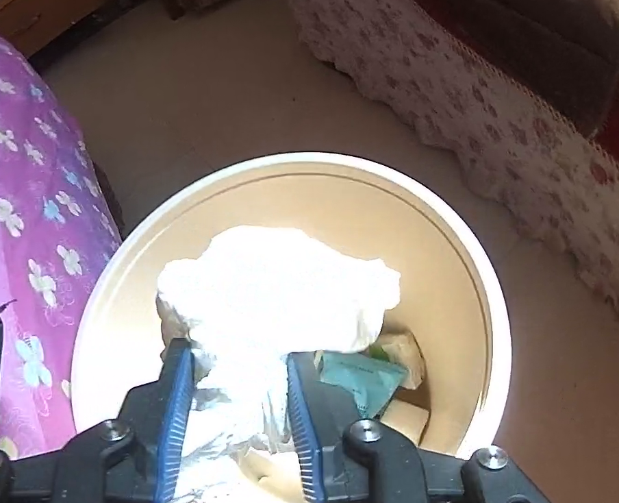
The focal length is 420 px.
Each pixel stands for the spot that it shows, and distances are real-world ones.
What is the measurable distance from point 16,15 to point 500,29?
138.6 cm

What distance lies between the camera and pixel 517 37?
305 mm

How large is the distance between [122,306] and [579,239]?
0.53m

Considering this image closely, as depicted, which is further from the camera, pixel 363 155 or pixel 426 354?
pixel 363 155

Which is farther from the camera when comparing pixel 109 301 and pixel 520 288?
pixel 520 288

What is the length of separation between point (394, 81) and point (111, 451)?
2.259 ft

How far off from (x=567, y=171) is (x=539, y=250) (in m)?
0.21

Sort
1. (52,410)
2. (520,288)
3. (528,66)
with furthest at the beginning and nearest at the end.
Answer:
1. (520,288)
2. (528,66)
3. (52,410)

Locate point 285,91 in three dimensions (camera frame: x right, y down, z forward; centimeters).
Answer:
(-4.5, -34.6, 86.8)

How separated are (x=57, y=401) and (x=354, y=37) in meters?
0.68

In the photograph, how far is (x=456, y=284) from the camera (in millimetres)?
243

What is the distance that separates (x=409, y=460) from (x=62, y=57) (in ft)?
5.67

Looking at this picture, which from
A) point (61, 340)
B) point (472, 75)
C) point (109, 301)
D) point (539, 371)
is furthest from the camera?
point (539, 371)

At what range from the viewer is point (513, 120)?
0.43 meters

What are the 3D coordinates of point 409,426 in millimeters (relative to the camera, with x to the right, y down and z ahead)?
(97, 159, 358)

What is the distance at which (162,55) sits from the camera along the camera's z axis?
107.9 centimetres

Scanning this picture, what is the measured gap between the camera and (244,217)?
31.0 centimetres

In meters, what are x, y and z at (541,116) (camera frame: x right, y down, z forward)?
(0.249, -0.135, 0.378)

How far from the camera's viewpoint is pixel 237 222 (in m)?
0.31

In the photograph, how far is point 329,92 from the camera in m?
0.83

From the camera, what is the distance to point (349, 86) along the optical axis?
83.1 centimetres

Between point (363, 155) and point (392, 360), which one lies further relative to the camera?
point (363, 155)

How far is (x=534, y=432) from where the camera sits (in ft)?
1.55
